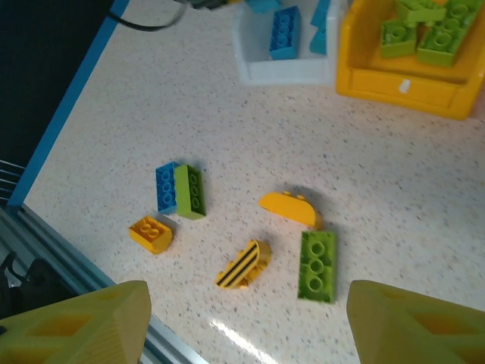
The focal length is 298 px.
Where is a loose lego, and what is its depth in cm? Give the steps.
Pixel: (287, 208)
Edge pixels: (289, 220), (299, 195)
Span in pixels = √((299 - 289)² + (220 - 195)²) = 27 px
Actual span ≈ 2.6 cm
Distance = focal length · actual span / span in pixels = 298 · 2.6 / 27 = 28.7 cm
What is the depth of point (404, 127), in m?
0.294
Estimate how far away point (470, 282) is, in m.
0.237
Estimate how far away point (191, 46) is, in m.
0.480
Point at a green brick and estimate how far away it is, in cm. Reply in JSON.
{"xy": [318, 265], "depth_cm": 27.8}
